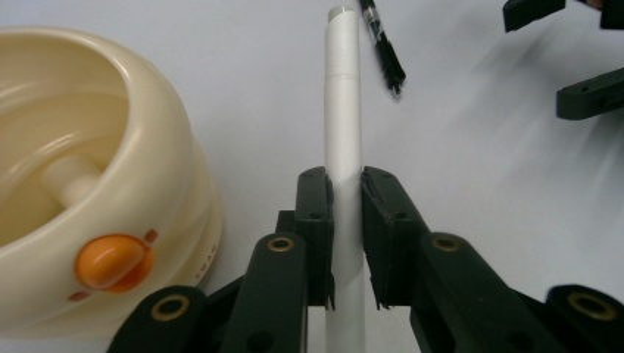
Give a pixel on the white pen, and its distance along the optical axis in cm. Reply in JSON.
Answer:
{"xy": [345, 140], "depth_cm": 9.2}

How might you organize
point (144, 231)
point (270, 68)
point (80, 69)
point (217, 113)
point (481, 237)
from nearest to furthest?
point (144, 231), point (80, 69), point (481, 237), point (217, 113), point (270, 68)

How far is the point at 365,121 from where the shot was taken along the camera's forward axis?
22.8 cm

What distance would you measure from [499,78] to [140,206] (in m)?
0.279

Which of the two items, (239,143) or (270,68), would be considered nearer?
(239,143)

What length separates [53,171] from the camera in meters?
0.135

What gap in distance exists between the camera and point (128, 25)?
0.249 metres

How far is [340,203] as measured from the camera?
9.0 cm

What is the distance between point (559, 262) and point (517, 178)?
0.188ft

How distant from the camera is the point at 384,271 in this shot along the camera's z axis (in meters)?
0.073

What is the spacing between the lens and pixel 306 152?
0.211 metres

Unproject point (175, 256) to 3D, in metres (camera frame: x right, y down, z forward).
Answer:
(-0.053, 0.031, 0.122)

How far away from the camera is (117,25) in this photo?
0.813ft

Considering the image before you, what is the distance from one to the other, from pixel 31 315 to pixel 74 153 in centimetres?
8.2

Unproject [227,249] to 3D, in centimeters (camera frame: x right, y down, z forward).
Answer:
(-4.7, 4.0, 17.7)

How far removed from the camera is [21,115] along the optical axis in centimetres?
12.6

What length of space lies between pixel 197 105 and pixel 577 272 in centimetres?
26.2

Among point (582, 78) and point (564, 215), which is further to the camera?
point (582, 78)
